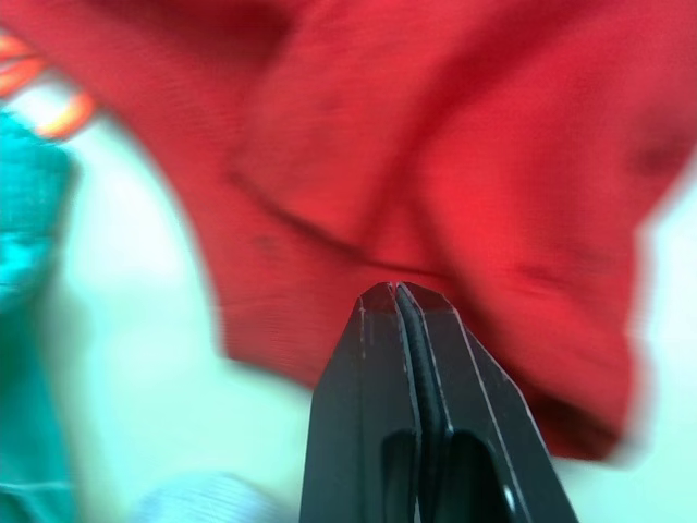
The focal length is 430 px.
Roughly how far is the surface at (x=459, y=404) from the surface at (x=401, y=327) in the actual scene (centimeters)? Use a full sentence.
A straight line from the surface at (x=459, y=404) to the surface at (x=401, y=327) would be 1.7 centimeters long.

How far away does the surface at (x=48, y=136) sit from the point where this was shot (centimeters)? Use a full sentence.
Seen from the camera, the surface at (x=48, y=136) lies at a depth of 12.0 centimeters.

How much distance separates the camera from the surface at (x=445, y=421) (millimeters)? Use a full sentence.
Relative to the camera, the surface at (x=445, y=421) sits at a depth of 58 millimeters.

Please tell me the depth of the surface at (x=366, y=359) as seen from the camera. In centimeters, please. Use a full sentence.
In this image, the depth of the surface at (x=366, y=359) is roughly 6.6 centimeters.

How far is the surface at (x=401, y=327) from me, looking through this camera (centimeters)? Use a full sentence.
Looking through the camera, the surface at (x=401, y=327) is about 7.3 centimeters away.

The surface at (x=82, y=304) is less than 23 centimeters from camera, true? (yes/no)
yes

